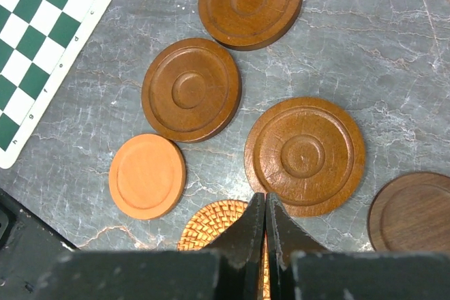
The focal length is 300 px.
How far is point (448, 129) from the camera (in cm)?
25.0
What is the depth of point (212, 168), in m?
0.297
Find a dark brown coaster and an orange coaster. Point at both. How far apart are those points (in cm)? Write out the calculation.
Dark brown coaster: at (425, 216), depth ≈ 24.1 cm
Orange coaster: at (148, 166), depth ≈ 30.7 cm
Gap in the image plane ≈ 25.9 cm
Depth gap = 30.7 − 24.1 = 6.6 cm
Total distance = √(gap in the image plane² + depth gap²) = √(25.9² + 6.6²) = 26.7 cm
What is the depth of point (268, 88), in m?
0.291
